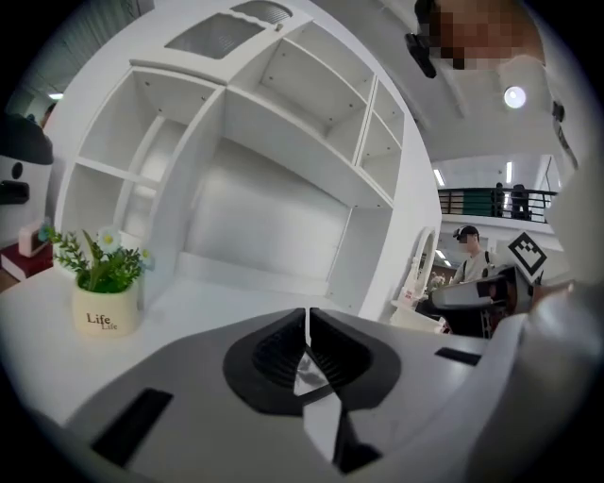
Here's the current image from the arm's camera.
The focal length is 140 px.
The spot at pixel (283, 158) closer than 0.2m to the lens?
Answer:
No
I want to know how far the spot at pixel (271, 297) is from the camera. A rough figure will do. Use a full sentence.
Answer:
The camera is separated from the spot at pixel (271, 297) by 0.51m.
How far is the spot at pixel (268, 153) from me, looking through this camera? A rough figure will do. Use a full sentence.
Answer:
The distance from the camera to the spot at pixel (268, 153) is 0.45m.
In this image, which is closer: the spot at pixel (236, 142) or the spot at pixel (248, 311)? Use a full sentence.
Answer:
From the camera's viewpoint, the closer of the spot at pixel (236, 142) and the spot at pixel (248, 311) is the spot at pixel (248, 311).
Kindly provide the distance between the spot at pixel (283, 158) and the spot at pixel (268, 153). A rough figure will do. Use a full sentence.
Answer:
The spot at pixel (283, 158) and the spot at pixel (268, 153) sit about 0.06m from each other.
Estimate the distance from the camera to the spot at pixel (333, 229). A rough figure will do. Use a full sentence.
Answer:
In camera coordinates, the spot at pixel (333, 229) has a depth of 0.73m.
